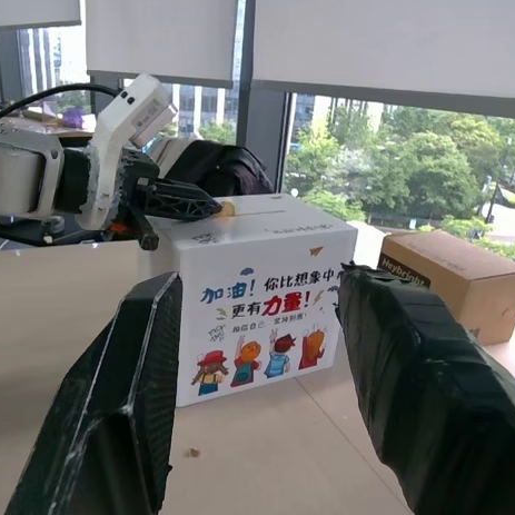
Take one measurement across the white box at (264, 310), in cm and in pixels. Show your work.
True size ≈ 18.0 cm
Edge pixels: (234, 197), (283, 378)
Apparent size = √((283 − 234)² + (378 − 197)²) = 188 px
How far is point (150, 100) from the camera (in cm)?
31.2
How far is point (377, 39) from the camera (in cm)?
82.0
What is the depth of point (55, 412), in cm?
6.3
